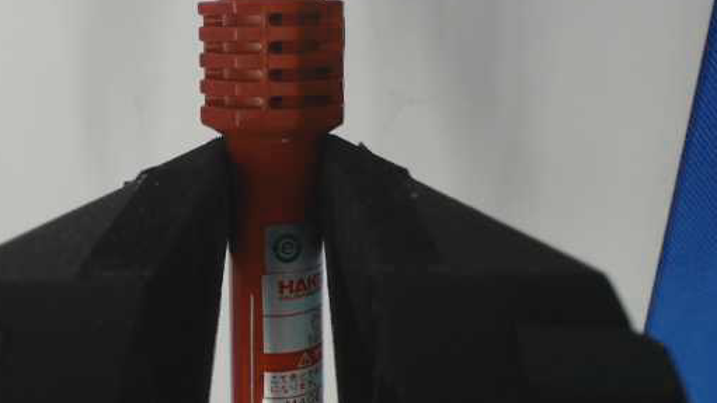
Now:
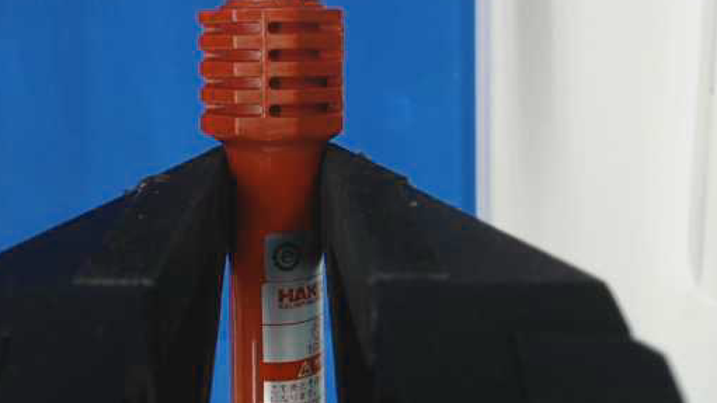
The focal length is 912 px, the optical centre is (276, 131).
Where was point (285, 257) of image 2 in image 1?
moved
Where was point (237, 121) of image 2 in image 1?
moved
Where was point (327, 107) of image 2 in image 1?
moved
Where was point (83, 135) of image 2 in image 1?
out of view
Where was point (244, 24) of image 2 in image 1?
moved
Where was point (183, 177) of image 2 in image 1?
on the gripper
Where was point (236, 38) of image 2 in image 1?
moved
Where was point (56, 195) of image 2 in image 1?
out of view
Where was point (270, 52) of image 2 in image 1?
moved
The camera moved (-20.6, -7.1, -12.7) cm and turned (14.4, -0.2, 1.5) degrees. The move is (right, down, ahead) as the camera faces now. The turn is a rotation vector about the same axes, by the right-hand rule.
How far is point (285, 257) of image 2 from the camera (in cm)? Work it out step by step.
Same point in image 1: it moved, so can't triangulate
Estimated depth ≈ 15.2 cm
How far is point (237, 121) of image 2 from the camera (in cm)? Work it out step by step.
Same point in image 1: it moved, so can't triangulate
Estimated depth ≈ 14.8 cm
